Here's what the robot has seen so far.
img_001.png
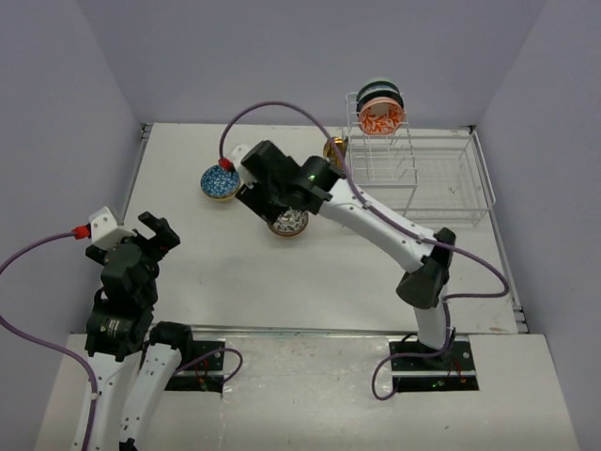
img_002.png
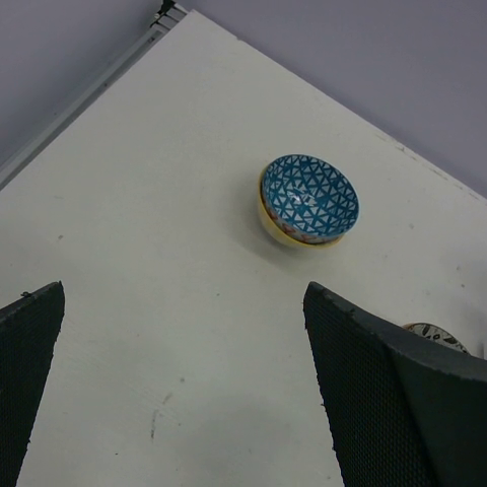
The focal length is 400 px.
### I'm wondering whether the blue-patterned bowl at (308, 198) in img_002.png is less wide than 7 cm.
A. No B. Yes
A

